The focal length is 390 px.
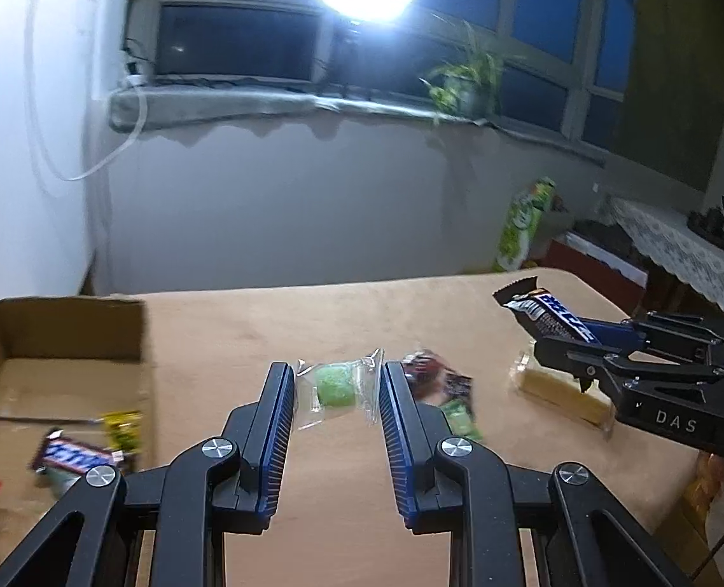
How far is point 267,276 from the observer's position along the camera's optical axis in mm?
898

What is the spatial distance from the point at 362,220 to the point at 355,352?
594 mm

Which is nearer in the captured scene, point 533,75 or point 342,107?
point 342,107

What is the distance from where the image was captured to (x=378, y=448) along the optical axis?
0.284 metres

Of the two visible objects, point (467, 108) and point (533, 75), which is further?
point (533, 75)

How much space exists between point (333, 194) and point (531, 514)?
0.845 m

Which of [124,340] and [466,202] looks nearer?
[124,340]

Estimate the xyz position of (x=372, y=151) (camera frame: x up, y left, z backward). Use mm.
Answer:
(321, -26, -848)

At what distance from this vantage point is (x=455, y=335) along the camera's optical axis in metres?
0.436

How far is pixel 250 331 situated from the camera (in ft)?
1.234

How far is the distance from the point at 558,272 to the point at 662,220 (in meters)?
0.955

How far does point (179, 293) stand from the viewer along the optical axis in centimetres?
40.3

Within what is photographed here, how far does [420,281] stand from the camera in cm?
52.7

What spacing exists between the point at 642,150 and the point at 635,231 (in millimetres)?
352

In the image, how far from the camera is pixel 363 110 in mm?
789

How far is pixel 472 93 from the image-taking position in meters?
0.875

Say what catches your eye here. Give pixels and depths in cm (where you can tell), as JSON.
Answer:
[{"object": "dark red packet", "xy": [434, 372], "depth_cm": 33.6}, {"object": "clear-wrapped green candy", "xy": [335, 388]}, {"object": "small green packet", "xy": [462, 417], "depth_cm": 31.5}, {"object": "clear-wrapped yellow wafer pack", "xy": [561, 398]}, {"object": "tan table", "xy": [281, 334], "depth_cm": 38.3}, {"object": "chocolate bar", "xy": [74, 455], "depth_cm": 18.9}]

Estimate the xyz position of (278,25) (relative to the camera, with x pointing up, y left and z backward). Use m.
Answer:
(1.038, 0.311, -1.238)
